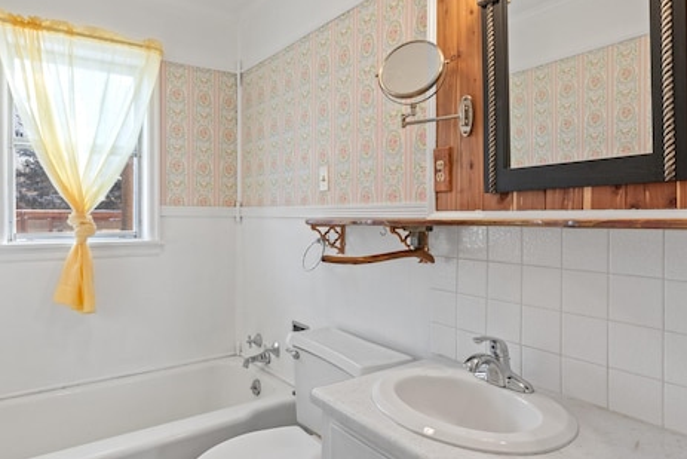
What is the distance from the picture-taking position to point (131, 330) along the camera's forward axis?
255 centimetres

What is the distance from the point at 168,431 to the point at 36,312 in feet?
3.34

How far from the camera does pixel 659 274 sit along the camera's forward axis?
3.53 ft

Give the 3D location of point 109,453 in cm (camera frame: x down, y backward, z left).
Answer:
(82, -170, 86)

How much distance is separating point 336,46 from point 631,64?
1329mm

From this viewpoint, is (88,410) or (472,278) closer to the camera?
(472,278)

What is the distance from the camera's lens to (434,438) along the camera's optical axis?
98cm

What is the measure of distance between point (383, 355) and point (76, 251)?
5.36 feet

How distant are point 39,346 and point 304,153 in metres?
1.64

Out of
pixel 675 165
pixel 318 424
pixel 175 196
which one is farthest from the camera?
pixel 175 196

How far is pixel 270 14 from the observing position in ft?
8.46

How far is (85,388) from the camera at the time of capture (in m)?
2.37

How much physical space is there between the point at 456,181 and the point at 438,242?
9.6 inches

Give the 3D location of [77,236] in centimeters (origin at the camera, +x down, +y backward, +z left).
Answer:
(4, -229, 131)

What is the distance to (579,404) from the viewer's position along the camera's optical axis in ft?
3.94

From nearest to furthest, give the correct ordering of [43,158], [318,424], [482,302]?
[482,302], [318,424], [43,158]

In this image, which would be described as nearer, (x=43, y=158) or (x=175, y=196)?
(x=43, y=158)

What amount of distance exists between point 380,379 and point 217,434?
3.29ft

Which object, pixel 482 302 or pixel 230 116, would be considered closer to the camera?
pixel 482 302

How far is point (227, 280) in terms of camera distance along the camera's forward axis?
287 cm

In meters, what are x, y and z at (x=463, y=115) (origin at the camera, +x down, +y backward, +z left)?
(-0.34, -1.40, -0.36)

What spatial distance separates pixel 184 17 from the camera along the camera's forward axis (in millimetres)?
2688

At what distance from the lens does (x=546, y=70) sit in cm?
123
